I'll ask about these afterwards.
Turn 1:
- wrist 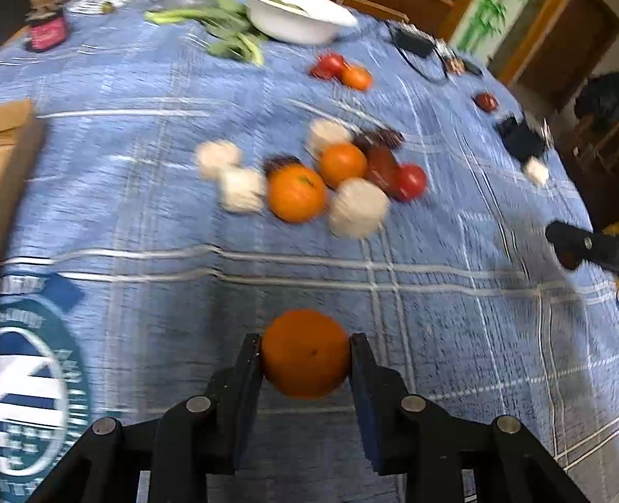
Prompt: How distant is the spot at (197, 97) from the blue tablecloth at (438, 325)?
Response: 253 mm

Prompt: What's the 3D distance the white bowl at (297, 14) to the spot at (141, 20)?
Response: 228 mm

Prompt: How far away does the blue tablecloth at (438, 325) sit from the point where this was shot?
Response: 188 mm

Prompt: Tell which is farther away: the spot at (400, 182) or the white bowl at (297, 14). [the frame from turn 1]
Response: the white bowl at (297, 14)

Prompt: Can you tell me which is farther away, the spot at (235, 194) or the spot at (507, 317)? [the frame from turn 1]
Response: the spot at (507, 317)

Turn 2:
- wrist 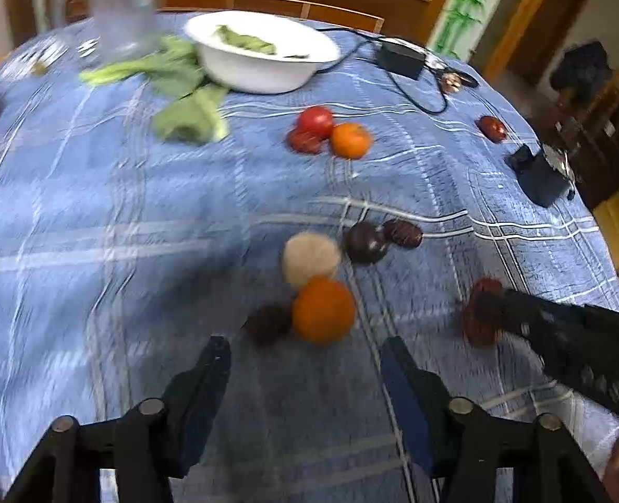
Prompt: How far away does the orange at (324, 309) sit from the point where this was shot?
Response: 154 mm

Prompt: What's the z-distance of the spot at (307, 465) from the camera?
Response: 132 mm

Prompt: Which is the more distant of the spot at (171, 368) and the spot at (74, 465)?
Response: the spot at (171, 368)

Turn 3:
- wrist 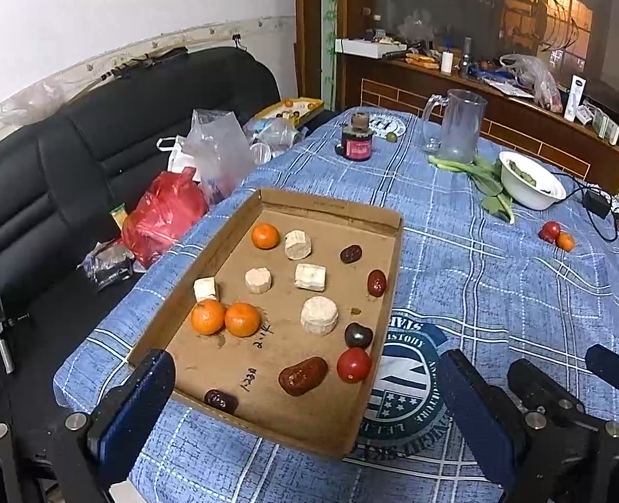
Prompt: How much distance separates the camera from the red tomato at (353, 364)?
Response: 260 mm

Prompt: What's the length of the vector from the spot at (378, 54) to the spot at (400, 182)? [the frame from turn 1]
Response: 293 mm

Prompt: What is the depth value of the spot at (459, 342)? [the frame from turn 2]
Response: 187 mm

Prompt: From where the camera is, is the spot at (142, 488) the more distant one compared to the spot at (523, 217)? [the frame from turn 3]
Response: no

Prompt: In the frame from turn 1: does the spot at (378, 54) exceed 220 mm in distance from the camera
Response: yes

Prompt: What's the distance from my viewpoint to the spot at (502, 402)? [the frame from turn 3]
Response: 73 mm

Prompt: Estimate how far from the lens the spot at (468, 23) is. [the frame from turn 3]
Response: 894 mm

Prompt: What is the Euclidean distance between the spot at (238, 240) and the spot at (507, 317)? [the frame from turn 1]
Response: 200 mm

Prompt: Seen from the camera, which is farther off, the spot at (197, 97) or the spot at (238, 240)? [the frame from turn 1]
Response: the spot at (197, 97)

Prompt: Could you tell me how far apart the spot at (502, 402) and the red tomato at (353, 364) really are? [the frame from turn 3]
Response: 195 mm

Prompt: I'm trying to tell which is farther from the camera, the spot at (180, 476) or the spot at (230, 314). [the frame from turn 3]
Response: the spot at (230, 314)

